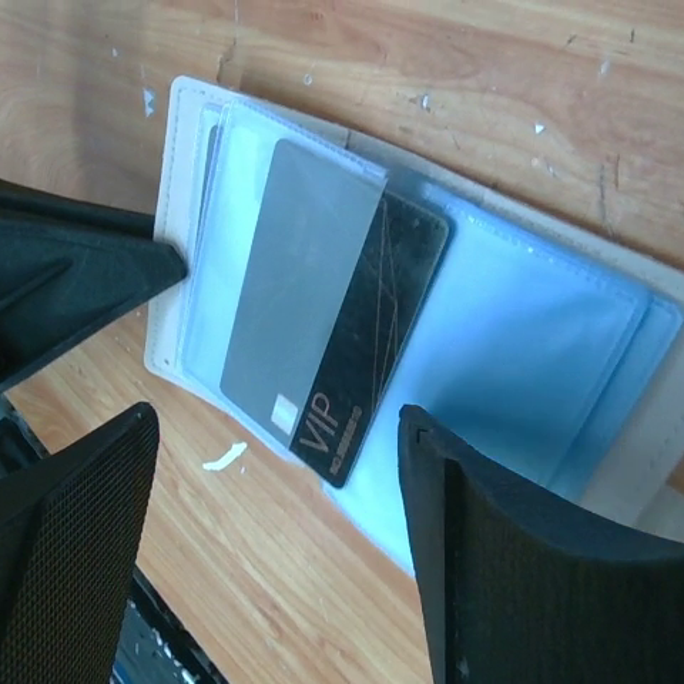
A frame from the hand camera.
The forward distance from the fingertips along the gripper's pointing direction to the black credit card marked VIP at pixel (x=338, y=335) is 1.0 inches.
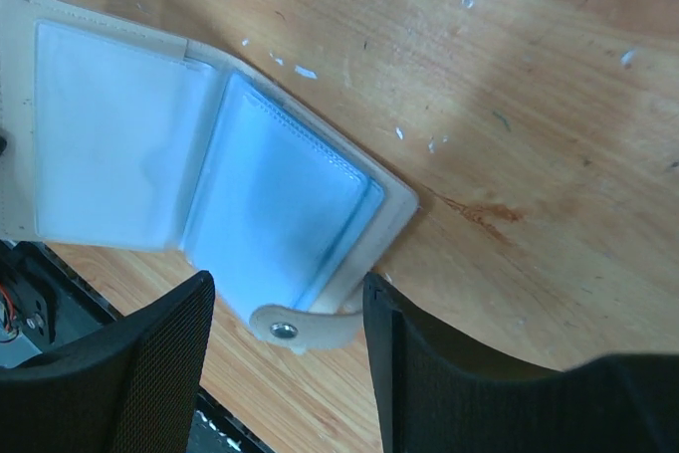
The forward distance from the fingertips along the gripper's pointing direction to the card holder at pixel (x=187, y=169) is 2.0 inches.
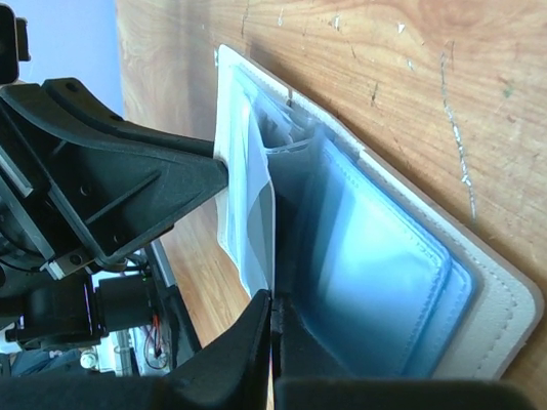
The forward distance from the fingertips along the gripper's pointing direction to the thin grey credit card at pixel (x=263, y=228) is 0.9 inches.
